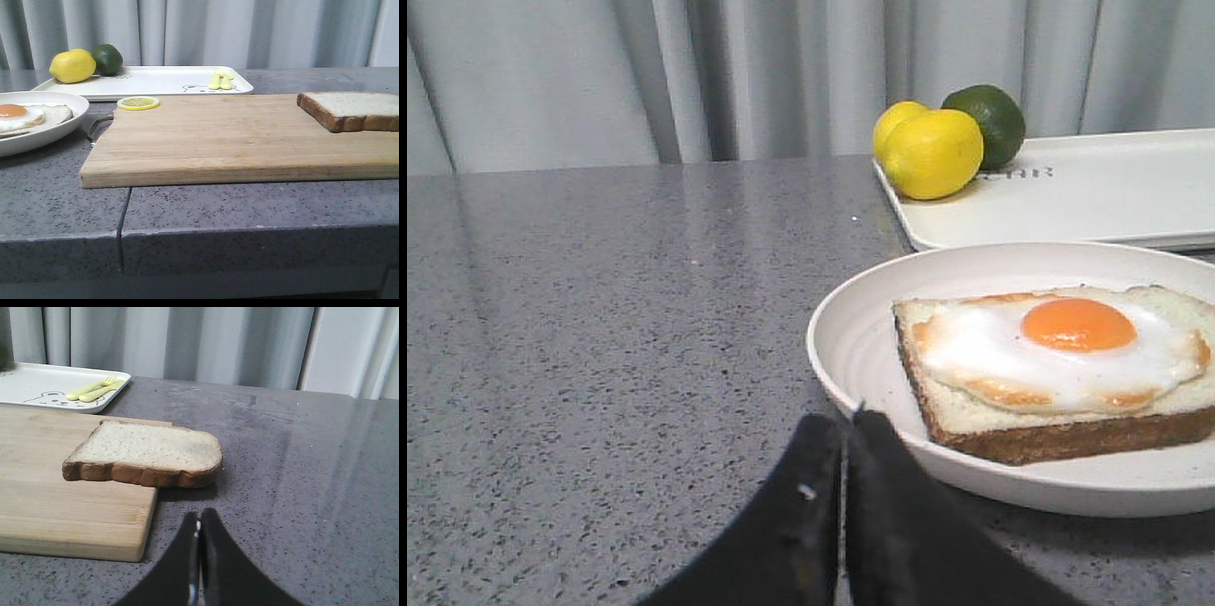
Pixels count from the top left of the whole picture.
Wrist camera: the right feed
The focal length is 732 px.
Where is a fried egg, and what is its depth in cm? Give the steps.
Pixel: (1064, 347)
Endpoints: (919, 353), (1210, 353)
Apparent size = 1210 − 919 = 291 px
True size ≈ 10.8 cm
Depth = focal length × true size ÷ apparent size = 732 × 10.8 ÷ 291 = 27.2 cm
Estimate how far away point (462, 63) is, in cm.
65.7
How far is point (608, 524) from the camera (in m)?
0.235
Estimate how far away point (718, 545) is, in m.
0.079
